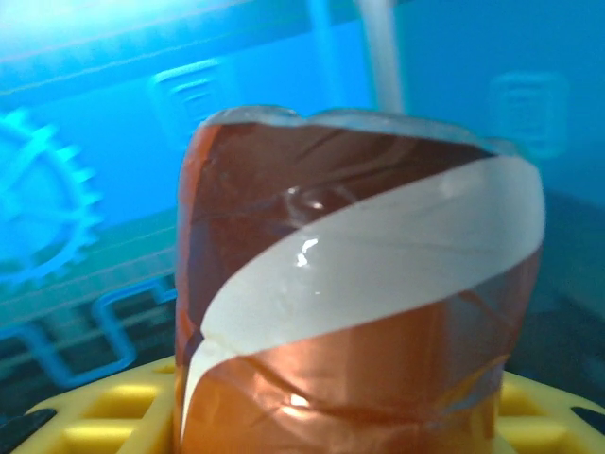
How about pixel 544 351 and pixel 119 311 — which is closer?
pixel 544 351

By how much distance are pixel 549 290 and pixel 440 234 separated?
0.416 meters

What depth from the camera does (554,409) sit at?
2.38 inches

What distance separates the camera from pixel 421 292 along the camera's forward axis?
0.056 meters

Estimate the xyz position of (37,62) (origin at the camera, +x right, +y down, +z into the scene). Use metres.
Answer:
(-0.349, -0.220, 0.479)

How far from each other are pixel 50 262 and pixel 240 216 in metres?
0.644

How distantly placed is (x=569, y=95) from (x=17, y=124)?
638mm

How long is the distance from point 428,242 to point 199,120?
1.789 ft

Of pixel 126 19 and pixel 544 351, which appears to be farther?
pixel 126 19

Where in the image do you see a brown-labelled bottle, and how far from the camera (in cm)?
(360,283), 5.6 cm

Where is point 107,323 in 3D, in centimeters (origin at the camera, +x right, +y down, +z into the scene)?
(-33.7, 15.8, 63.0)

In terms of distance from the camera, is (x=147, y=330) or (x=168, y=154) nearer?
(x=168, y=154)

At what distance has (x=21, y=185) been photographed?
526 millimetres

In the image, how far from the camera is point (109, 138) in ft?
1.739

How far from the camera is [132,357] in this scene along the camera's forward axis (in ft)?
2.181

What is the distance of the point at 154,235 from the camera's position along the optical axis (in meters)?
0.596

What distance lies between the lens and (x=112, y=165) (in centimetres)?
54.3

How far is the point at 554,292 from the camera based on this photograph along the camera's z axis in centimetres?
38.5
